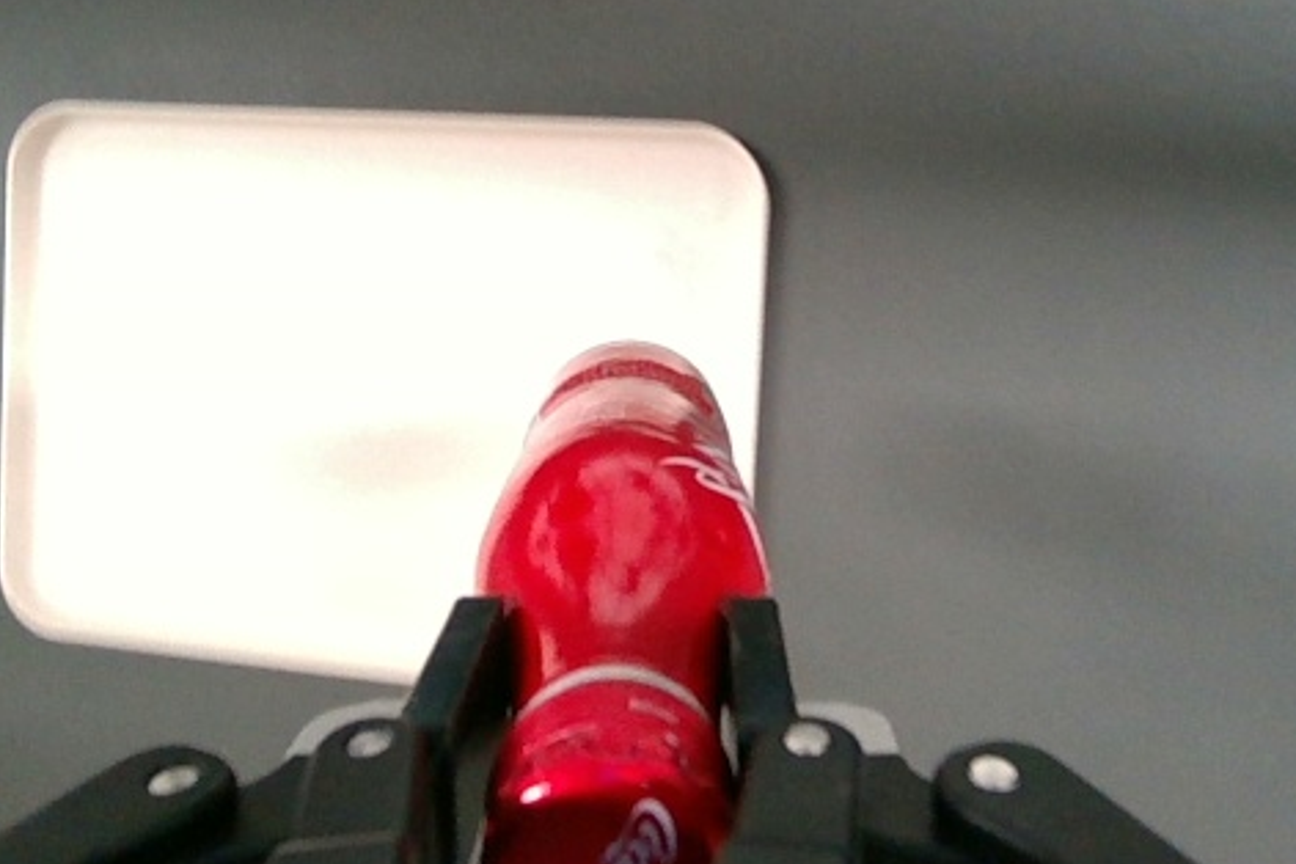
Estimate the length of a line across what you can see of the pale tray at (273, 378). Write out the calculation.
Actual size ~ 27.2 cm
Opposite edges: (370, 680), (391, 114)
Size in pixels = sqrt((391 - 370)**2 + (680 - 114)**2) = 566 px
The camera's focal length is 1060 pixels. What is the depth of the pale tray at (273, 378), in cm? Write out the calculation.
Distance = focal length * actual size / size in pixels = 1060 * 27.2 / 566 = 50.9 cm
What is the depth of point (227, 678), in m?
0.520
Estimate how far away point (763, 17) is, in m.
0.475
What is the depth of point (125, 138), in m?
0.516
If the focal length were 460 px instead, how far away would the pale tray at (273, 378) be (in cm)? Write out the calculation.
Distance = focal length * actual size / size in pixels = 460 * 27.2 / 566 = 22.1 cm
